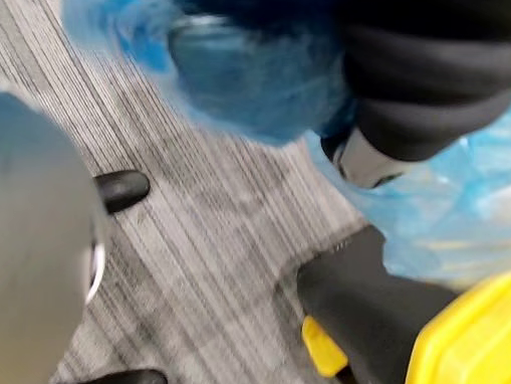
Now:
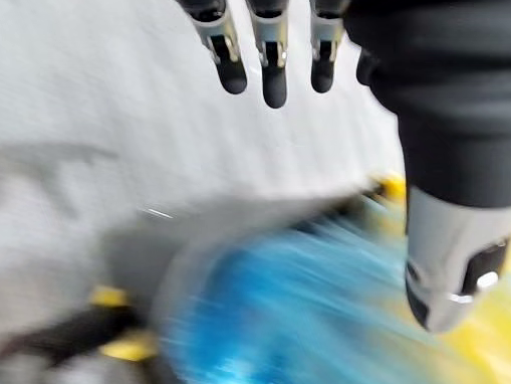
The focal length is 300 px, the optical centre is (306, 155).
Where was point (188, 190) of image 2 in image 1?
[338, 236]
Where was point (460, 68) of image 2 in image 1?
on the gripper
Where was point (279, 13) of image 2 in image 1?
moved
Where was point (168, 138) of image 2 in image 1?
[311, 194]
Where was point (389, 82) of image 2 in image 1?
on the gripper
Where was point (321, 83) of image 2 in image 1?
moved
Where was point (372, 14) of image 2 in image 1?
on the gripper
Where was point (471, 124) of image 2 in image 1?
on the gripper
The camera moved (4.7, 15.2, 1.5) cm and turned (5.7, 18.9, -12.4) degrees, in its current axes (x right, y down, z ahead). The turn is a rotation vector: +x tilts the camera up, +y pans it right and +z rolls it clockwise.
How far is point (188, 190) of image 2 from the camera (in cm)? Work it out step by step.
Match in image 1: (338, 236)
Lens distortion: small
With the camera's turn undone = (338, 236) rotated by (-5.7, -18.9, 12.4) degrees = (215, 266)
Parallax in y = 266 − 190 = 76 px
Pixels from centre = 266 − 155 = 111 px
Depth = (focal length × move down − pixels from centre × move ahead) / parallax = (300 × 15.2 − 111 × 1.5) / 76 = (4560 − 166.5) / 76 = 4393.5 / 76 = 57.8 cm
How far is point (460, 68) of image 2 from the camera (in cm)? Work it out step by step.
Match in image 1: it moves with the camera, so can't triangulate
Depth ≈ 4.8 cm
